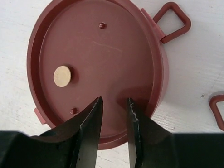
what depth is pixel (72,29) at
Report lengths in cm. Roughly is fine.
17 cm

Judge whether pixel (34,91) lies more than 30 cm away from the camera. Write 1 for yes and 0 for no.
0

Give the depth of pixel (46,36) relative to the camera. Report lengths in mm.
192 mm

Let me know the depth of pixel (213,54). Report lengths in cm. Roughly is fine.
18 cm

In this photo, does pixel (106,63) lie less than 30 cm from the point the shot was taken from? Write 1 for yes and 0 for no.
1

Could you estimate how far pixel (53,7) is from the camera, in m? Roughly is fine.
0.17 m

